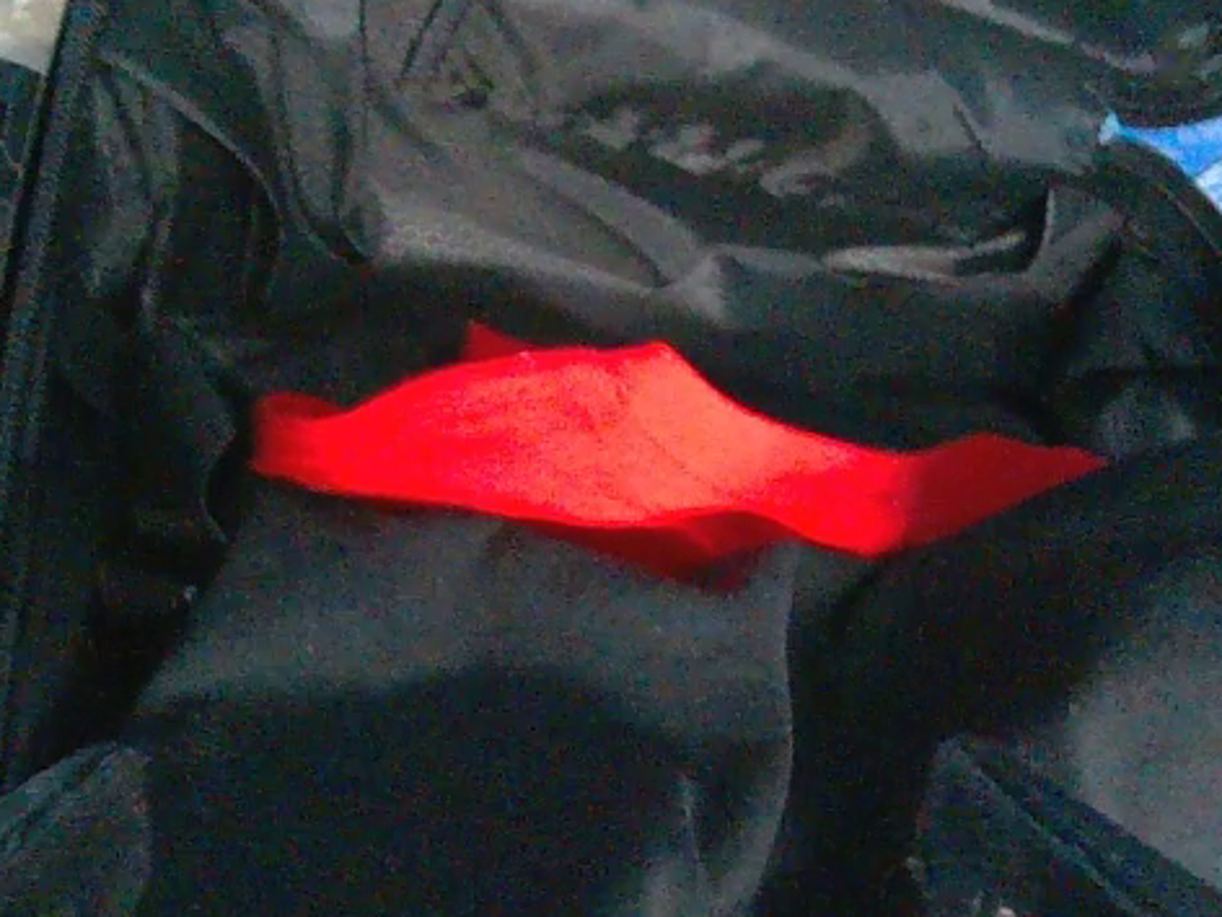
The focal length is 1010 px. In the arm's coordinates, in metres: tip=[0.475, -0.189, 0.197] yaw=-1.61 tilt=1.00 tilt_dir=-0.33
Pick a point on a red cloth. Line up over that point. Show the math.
Red cloth: pixel (630, 457)
Spot straight below the gripper: (332, 862)
Offset right in the picture ≈ 0.077 m
Offset up in the picture ≈ 0.101 m
Picture right, in the arm's axes = (cos(yaw), sin(yaw)) = (cos(-1.61), sin(-1.61)) = (-0.039, -0.999)
Picture up, in the arm's axes = (-sin(yaw), cos(yaw)) = (0.999, -0.039)
Move = offset right × picture right + offset up × picture up = 0.077 × (-0.039, -0.999) + 0.101 × (0.999, -0.039) = (0.098, -0.081) m
Target = tip + move = (0.475, -0.189) + (0.098, -0.081) = (0.573, -0.270) m
Length of the move = √(0.098² + (-0.081)²) = 0.127 m
Lined up already (within 0.02 m)? 0.127 ≥ 0.02, so no
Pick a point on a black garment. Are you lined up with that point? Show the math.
Black garment: pixel (475, 729)
Spot straight below the gripper: (332, 862)
Offset right in the picture ≈ 0.029 m
Offset up in the picture ≈ 0.026 m
Picture right, in the arm's axes = (cos(yaw), sin(yaw)) = (cos(-1.61), sin(-1.61)) = (-0.039, -0.999)
Picture up, in the arm's axes = (-sin(yaw), cos(yaw)) = (0.999, -0.039)
Move = offset right × picture right + offset up × picture up = 0.029 × (-0.039, -0.999) + 0.026 × (0.999, -0.039) = (0.025, -0.030) m
Target = tip + move = (0.475, -0.189) + (0.025, -0.030) = (0.500, -0.219) m
Length of the move = √(0.025² + (-0.030)²) = 0.039 m
Lined up (within 0.02 m)? 0.039 ≥ 0.02, so no
